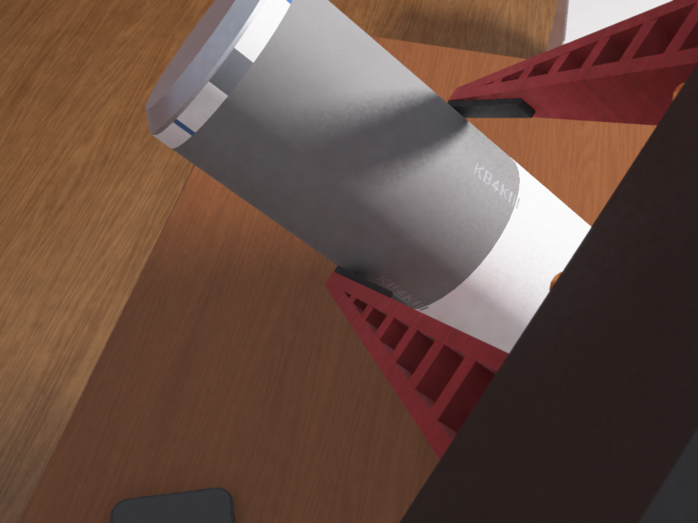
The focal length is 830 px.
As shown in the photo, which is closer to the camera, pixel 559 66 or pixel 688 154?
pixel 688 154

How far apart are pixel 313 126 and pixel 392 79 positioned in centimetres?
2.5

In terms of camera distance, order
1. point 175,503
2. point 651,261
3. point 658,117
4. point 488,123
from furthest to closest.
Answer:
1. point 488,123
2. point 175,503
3. point 658,117
4. point 651,261

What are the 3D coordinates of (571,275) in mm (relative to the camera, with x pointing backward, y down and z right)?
(-114, 2, 30)

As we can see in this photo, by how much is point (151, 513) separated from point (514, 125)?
445 mm

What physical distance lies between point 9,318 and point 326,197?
5.251ft

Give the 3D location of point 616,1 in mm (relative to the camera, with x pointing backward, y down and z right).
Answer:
(-1676, -525, 538)

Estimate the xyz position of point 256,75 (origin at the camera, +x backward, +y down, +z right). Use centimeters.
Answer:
(-18.4, -4.1, -2.1)

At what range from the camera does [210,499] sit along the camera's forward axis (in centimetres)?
50.2

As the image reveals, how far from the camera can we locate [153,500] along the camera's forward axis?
501 mm

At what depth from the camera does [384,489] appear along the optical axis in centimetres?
51.6

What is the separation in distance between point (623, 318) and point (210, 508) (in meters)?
0.437

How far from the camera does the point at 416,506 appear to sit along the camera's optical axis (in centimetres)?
11.2

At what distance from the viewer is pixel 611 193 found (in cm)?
68.1

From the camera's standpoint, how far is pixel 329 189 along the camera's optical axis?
199 mm

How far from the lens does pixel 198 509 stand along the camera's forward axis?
49.8 centimetres

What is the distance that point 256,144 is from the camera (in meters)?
0.192

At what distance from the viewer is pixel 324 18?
194 mm

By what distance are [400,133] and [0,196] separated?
6.042ft

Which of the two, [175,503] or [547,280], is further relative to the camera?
[175,503]

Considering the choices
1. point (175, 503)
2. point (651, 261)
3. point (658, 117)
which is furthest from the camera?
point (175, 503)

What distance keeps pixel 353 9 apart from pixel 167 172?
2.563 ft

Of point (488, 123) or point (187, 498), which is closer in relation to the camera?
point (187, 498)
